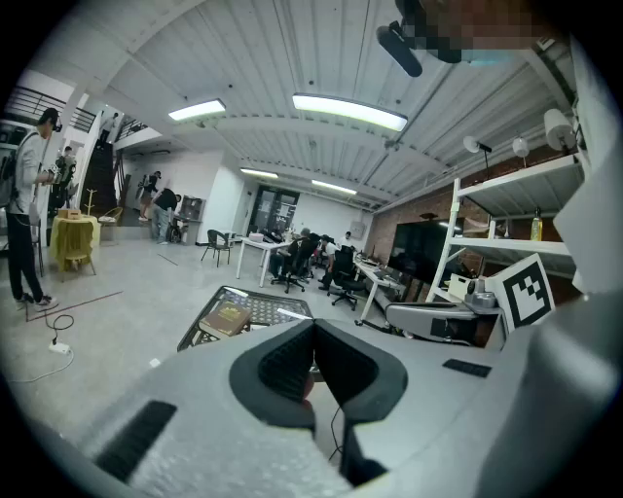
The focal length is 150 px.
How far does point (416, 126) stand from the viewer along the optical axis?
4.372 ft

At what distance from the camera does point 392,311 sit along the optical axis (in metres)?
0.165

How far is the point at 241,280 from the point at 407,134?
3.519 meters

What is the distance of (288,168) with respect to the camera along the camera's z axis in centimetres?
392.3

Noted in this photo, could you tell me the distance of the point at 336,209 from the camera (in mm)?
4773

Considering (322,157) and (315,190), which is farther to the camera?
(315,190)

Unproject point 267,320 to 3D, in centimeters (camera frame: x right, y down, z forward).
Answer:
(-23.3, 39.9, 72.5)

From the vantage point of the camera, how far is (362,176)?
337.2 centimetres

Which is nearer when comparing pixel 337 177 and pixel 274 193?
pixel 337 177

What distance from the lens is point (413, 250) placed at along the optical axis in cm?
163.2

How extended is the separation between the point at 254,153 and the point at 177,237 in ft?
9.946

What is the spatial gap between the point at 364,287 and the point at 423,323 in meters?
2.712

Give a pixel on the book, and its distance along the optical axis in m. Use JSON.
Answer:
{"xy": [226, 319], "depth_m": 0.547}

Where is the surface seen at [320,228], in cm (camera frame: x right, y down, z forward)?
(34.1, -62.2, 480.2)

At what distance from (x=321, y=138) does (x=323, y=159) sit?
74.1 cm

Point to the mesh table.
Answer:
[273, 309]

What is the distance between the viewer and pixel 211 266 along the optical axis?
2611mm

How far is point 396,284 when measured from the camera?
209.3cm

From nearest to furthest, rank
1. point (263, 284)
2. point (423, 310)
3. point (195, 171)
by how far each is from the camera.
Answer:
point (423, 310) < point (263, 284) < point (195, 171)
